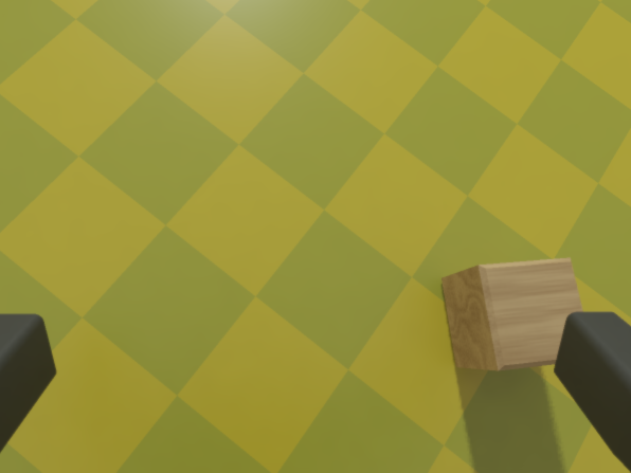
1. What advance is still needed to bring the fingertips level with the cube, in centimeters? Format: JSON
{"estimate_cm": 1.6}
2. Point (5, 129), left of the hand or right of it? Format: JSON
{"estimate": "left"}
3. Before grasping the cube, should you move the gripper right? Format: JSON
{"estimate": true}
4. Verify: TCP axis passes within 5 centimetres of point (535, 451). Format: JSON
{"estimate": false}
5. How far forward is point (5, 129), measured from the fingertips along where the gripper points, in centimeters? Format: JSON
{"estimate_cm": 5.2}
